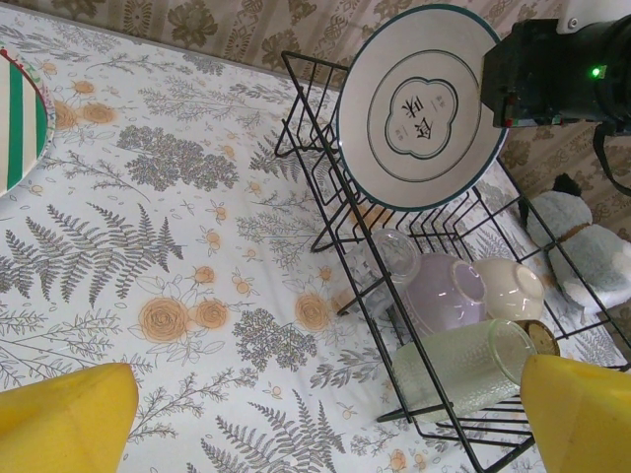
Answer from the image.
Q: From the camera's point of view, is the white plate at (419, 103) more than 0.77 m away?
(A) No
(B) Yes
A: A
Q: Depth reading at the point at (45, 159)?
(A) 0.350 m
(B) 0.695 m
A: A
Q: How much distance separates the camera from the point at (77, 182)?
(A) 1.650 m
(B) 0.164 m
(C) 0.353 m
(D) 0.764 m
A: C
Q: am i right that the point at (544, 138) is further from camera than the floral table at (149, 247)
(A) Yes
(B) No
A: A
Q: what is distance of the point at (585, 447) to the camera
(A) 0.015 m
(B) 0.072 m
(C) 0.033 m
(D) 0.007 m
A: B
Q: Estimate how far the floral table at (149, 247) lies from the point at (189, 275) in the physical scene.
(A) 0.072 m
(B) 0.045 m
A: B
